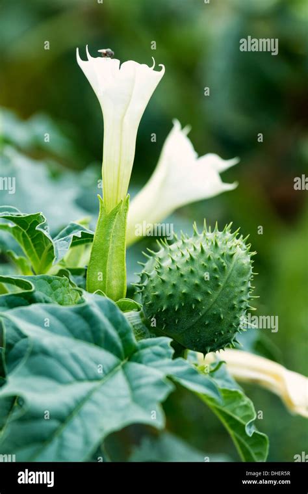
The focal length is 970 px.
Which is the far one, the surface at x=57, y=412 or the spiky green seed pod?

the spiky green seed pod

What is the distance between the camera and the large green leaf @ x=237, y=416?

around 0.343 metres

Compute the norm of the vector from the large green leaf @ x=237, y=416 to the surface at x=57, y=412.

around 0.091 metres

